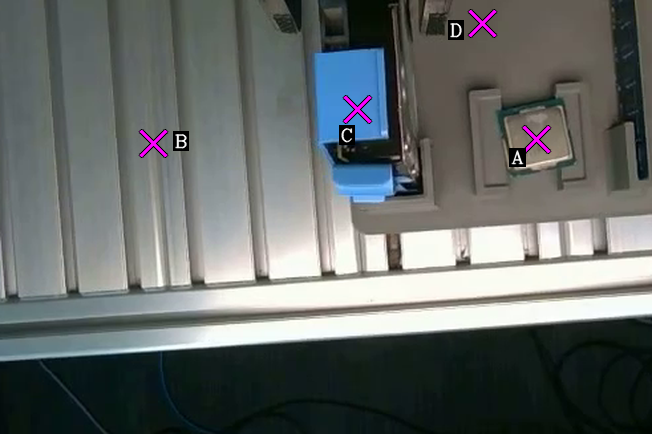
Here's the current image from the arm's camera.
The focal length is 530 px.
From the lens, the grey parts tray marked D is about 0.299 metres away.
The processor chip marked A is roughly 0.037 metres across.
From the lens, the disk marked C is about 0.150 metres away.
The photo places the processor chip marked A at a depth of 0.286 metres.
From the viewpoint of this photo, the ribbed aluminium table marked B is 0.317 metres away.
